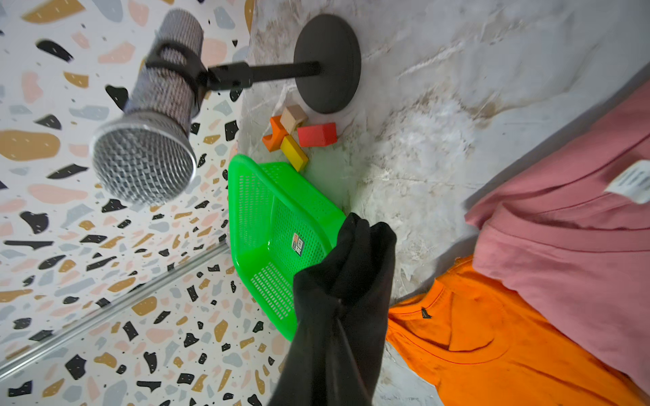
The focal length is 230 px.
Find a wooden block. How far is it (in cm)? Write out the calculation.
Location: (289, 147)
Opposite edges: (283, 138), (304, 167)
Span in pixels = sqrt((304 - 283)^2 + (167 - 138)^2) = 36 px
Real span ≈ 6.2 cm
Distance from the camera = focal length * real span / span in pixels = 230 * 6.2 / 36 = 39.6 cm
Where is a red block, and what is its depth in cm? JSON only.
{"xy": [315, 136], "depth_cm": 34.3}
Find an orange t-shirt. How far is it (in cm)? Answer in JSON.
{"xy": [468, 334], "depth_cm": 29.6}
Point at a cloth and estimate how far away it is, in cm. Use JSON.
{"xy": [335, 356], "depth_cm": 7.3}
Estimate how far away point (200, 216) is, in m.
0.725
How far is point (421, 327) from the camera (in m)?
0.352
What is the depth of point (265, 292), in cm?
59.4
